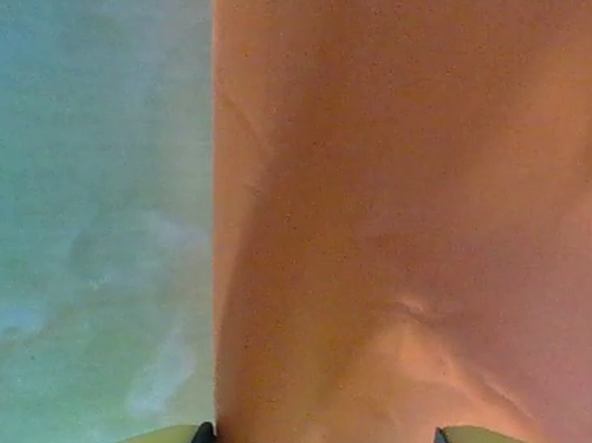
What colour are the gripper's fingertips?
Yellow-green and black
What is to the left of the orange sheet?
A pale blue-green surface
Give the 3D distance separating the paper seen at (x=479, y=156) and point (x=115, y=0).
0.067m
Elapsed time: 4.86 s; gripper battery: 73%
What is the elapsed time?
The elapsed time is 4.86 s.
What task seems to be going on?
Possibly handling sheets of material
